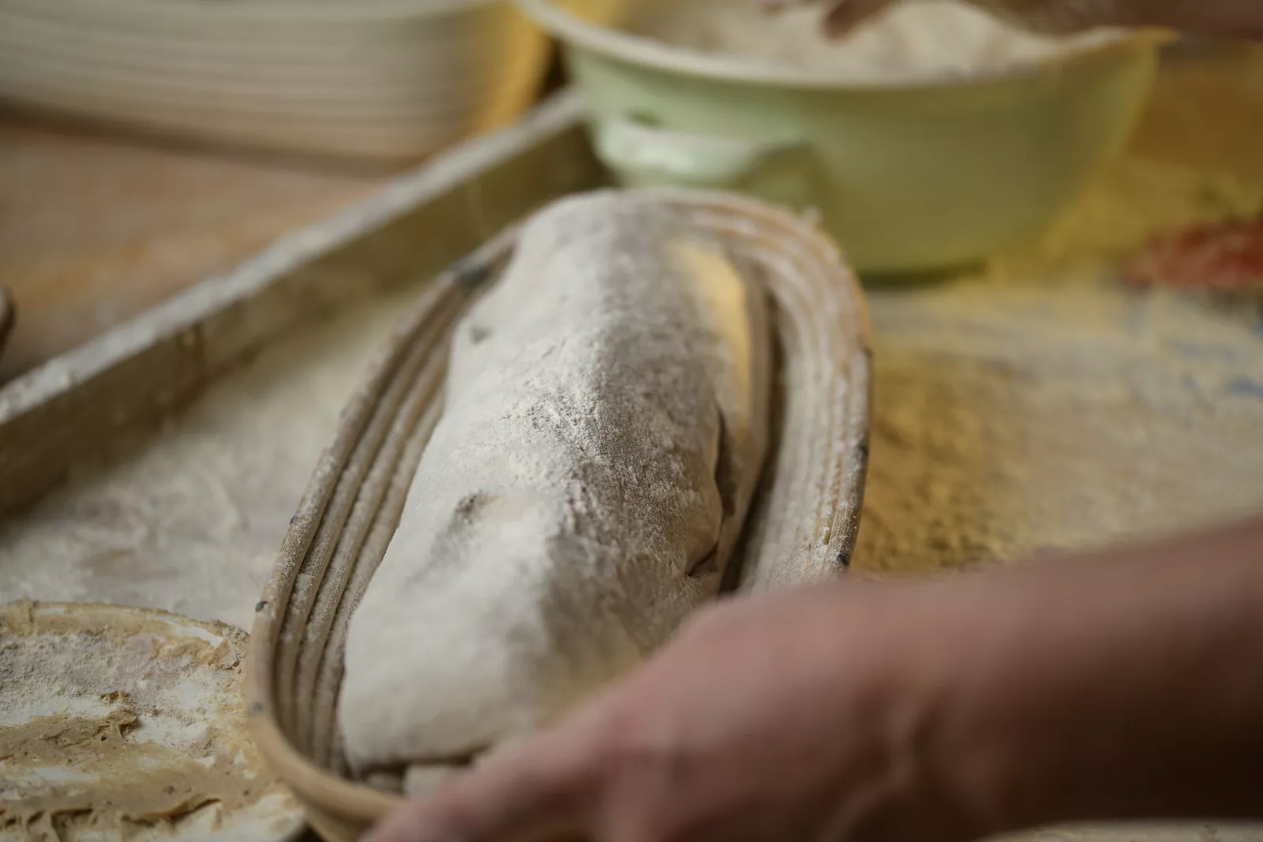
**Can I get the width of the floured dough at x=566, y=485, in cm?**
About 10.6 centimetres.

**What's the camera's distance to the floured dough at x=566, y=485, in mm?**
That's 509 millimetres.

